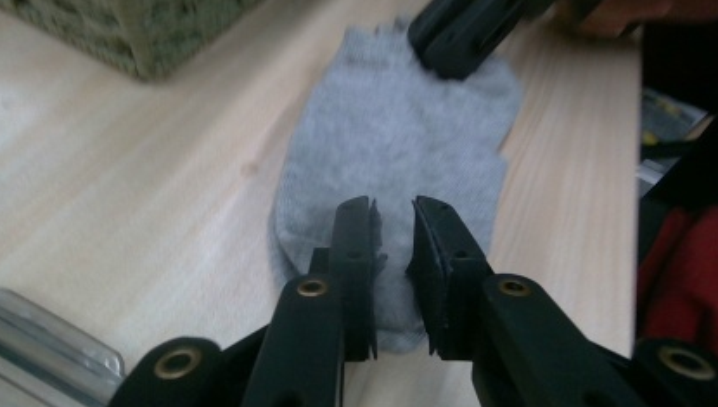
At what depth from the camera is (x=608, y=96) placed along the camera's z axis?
207 millimetres

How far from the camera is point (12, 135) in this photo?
0.402ft

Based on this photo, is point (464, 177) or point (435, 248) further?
point (464, 177)

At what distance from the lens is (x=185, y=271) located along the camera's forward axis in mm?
113

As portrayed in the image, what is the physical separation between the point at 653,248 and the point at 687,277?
4.1 centimetres

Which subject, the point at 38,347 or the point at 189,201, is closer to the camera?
the point at 38,347

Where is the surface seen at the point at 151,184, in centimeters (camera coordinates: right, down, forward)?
(-7.0, -0.6, 12.5)

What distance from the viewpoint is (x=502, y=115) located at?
0.169m

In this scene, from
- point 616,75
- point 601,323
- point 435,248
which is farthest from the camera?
point 616,75

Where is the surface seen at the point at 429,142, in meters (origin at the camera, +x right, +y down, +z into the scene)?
(0.026, -0.023, 0.141)

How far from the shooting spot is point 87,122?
5.16 inches

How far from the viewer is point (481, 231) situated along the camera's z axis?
5.13 inches

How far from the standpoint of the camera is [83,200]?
0.385ft

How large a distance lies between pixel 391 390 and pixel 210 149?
101 mm

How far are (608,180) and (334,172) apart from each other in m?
0.135

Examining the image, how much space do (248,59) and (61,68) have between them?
0.069 metres

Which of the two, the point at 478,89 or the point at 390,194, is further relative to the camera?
the point at 478,89

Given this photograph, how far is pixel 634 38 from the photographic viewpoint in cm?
24.6

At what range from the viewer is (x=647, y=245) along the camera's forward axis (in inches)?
9.34

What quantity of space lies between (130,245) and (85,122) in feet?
0.171

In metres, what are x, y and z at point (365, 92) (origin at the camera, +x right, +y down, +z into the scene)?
(0.003, -0.043, 0.146)

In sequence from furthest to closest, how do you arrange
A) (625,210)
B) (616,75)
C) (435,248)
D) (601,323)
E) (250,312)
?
1. (616,75)
2. (625,210)
3. (601,323)
4. (250,312)
5. (435,248)

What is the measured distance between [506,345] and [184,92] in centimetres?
14.3
